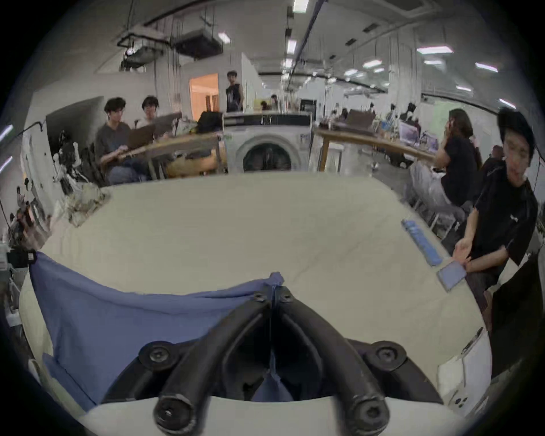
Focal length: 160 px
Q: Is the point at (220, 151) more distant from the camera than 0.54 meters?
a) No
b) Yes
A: b) Yes
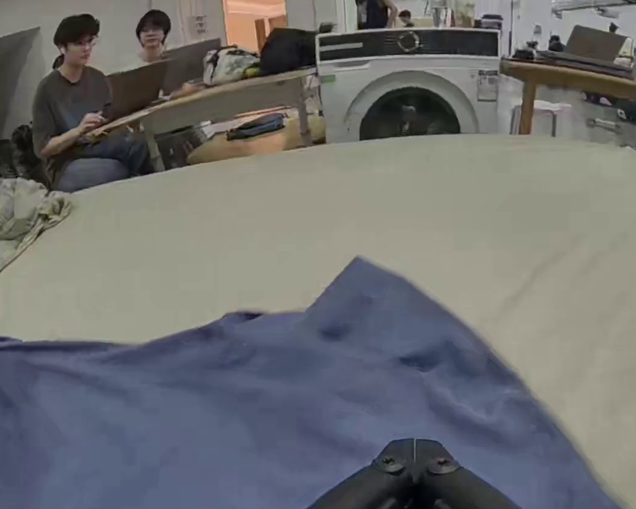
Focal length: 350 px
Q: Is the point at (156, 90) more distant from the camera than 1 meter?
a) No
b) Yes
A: b) Yes
